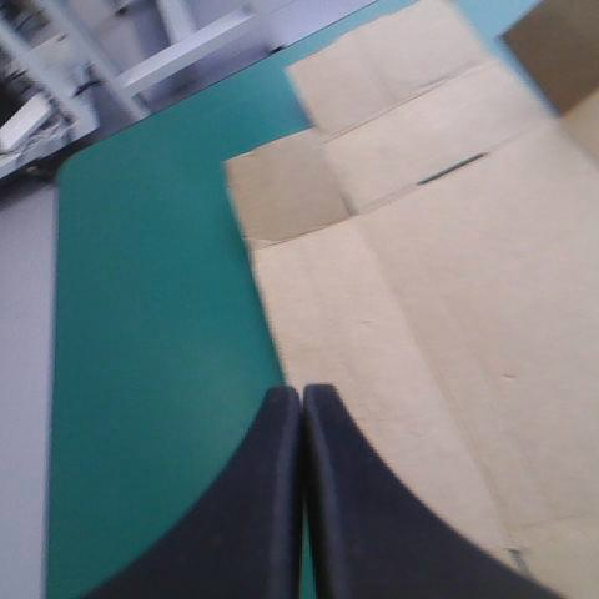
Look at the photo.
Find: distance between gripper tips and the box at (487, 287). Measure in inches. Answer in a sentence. The gap from the gripper tips to the box at (487, 287) is around 13.3in.
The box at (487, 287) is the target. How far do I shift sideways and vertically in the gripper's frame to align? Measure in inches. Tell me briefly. It's 5.3in right and 3.7in down.
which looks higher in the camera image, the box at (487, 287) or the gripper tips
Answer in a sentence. The box at (487, 287) is higher in the camera image.
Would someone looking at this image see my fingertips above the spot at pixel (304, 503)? Yes.
